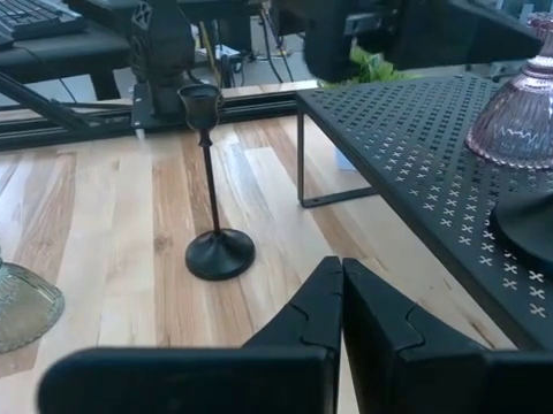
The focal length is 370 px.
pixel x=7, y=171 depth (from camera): 0.53 metres
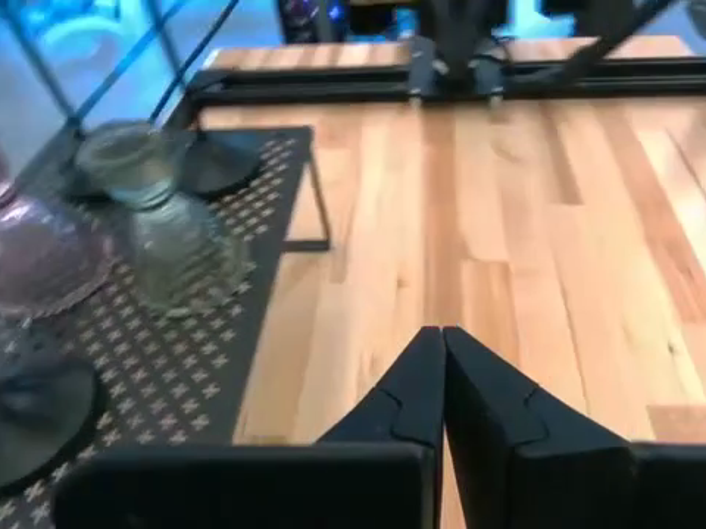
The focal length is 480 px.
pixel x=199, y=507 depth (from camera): 0.04 metres
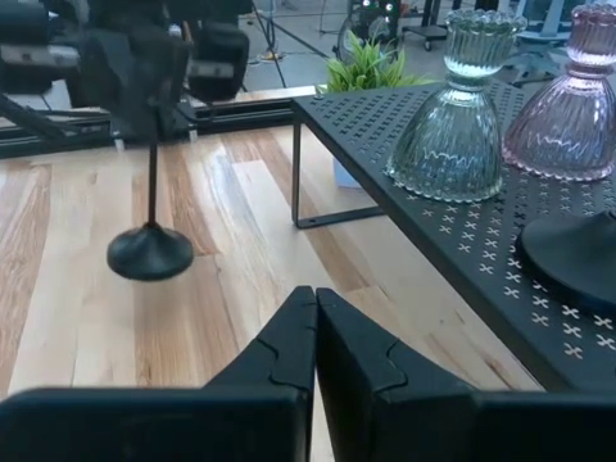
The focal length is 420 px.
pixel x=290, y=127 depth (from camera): 0.66 metres
